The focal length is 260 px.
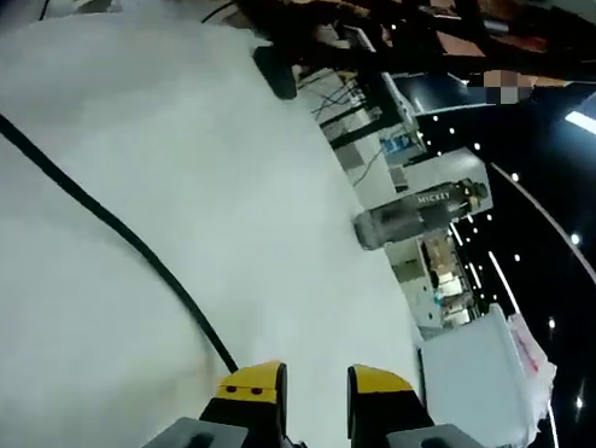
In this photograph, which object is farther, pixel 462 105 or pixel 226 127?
pixel 462 105

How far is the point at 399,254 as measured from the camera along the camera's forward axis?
3676 mm

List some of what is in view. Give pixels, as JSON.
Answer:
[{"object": "white counter", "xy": [72, 349]}]

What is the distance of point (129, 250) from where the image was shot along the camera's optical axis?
97 mm

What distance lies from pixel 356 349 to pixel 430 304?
2.775 meters

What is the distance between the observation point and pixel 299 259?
0.757 ft

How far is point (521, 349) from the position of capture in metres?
0.425

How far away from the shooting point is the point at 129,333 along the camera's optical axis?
8.1 centimetres

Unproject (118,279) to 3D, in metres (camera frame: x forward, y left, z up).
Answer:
(0.087, 0.077, -0.021)

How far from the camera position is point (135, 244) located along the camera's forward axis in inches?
3.90

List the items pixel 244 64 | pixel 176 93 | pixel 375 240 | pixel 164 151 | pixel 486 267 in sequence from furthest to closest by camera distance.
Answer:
pixel 486 267, pixel 375 240, pixel 244 64, pixel 176 93, pixel 164 151

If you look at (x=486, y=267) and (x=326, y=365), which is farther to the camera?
(x=486, y=267)

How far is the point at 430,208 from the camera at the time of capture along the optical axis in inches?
14.38

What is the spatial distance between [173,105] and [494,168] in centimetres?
535.8

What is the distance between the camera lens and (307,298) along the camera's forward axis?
214 mm

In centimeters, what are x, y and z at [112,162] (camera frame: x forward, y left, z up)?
(10.0, 9.3, 3.2)

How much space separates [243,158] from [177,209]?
0.093 m

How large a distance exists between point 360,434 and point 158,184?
0.469ft
